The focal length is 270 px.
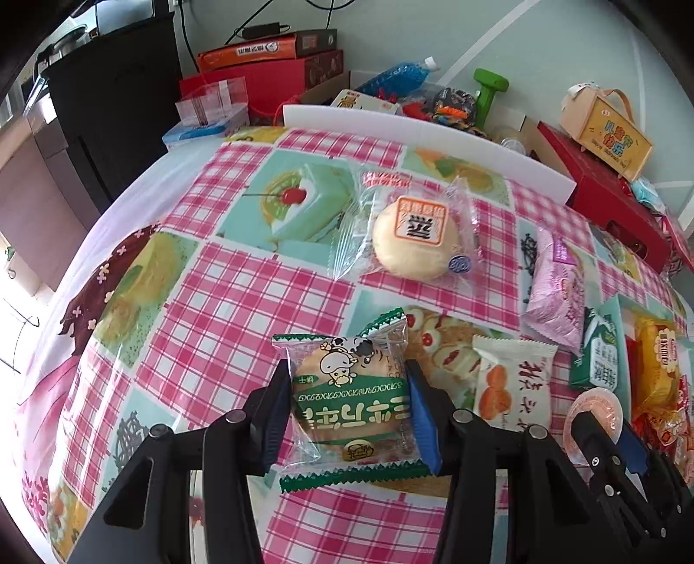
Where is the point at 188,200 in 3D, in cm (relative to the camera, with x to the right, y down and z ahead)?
(-15.0, -9.3, 20.8)

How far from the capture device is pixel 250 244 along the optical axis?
0.619 ft

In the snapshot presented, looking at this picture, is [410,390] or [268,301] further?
[268,301]

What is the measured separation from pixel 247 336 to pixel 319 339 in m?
0.068

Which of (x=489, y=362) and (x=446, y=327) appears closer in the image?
(x=489, y=362)

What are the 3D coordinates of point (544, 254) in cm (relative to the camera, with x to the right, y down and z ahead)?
(15.7, -3.5, 16.6)

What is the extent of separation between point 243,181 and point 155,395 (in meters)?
0.192

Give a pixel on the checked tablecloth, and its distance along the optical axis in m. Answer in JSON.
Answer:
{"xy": [243, 313], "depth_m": 0.163}

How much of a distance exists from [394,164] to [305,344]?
0.651ft

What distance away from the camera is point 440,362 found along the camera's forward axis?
5.94 inches

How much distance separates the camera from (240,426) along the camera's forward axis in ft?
0.231

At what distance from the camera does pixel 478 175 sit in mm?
231

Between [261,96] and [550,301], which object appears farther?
[261,96]

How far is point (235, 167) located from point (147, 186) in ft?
0.440

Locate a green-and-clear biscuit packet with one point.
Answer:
(351,399)

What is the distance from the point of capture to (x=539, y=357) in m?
0.136

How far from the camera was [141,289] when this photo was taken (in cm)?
16.9

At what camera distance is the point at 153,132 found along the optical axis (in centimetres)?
36.0

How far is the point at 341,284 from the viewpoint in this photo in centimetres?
17.6
